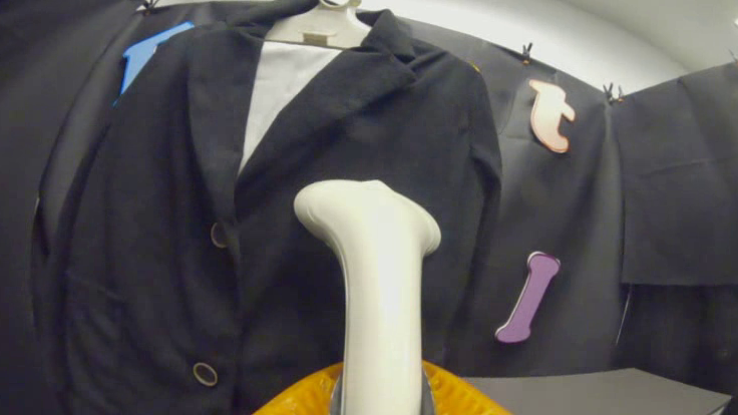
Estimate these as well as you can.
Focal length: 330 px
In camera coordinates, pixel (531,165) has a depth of 83.2 centimetres.
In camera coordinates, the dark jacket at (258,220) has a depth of 22.9 centimetres.
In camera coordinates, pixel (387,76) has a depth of 28.6 centimetres.
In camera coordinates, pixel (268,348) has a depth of 20.3 centimetres.
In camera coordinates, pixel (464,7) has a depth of 107.4 centimetres.
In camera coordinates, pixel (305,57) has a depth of 29.6 centimetres.
